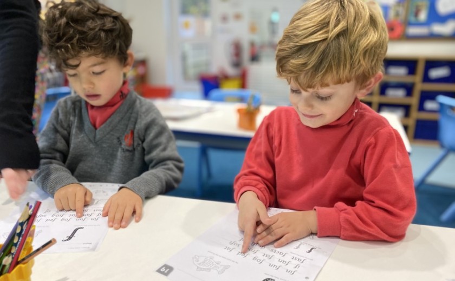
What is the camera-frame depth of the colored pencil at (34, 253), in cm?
50.5
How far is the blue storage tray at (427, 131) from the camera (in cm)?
356.4
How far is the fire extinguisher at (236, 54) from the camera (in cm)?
455.9
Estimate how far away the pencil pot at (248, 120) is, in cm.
168.5
